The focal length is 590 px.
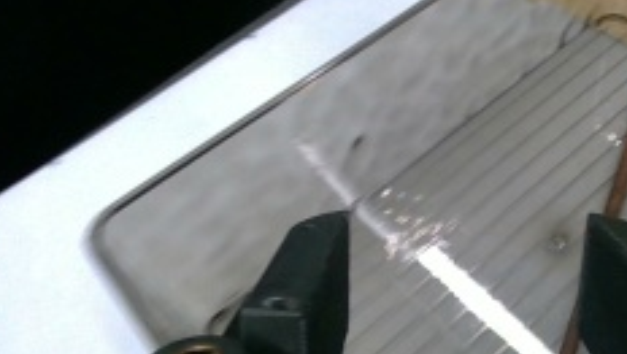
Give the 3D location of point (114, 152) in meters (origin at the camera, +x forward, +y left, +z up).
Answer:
(0.317, 0.099, 0.012)

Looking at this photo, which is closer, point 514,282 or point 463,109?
point 514,282

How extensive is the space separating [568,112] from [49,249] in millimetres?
246

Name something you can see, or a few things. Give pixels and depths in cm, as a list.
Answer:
- thin brown chopstick [620, 182]: 22.7 cm

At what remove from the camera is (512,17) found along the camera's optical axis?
0.250 metres

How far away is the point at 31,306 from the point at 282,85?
155 mm

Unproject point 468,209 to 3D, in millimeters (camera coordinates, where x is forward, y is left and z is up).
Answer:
(239, -65, -13)

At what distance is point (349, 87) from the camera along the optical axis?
21.8 cm

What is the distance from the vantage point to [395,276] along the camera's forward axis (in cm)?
23.0

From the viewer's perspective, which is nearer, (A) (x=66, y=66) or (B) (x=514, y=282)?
(B) (x=514, y=282)

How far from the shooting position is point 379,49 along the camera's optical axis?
21.6 centimetres

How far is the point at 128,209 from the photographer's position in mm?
189

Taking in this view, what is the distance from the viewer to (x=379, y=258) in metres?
0.237

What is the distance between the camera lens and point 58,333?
0.259 m

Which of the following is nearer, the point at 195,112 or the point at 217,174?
the point at 217,174

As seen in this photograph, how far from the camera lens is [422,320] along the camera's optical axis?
0.708ft

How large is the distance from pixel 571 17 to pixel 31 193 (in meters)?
0.280

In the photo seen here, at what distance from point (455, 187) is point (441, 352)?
0.074 metres
